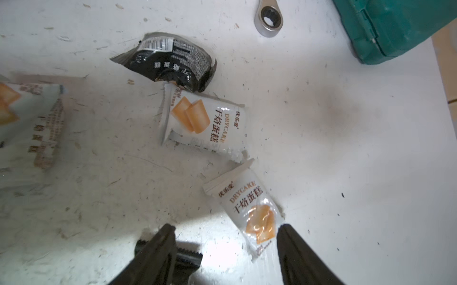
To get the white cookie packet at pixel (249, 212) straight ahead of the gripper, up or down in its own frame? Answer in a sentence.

Go down.

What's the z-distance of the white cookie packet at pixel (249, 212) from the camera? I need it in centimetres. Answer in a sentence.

It's 14.0 cm away.

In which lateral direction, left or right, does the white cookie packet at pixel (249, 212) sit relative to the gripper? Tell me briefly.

From what I can see, right.

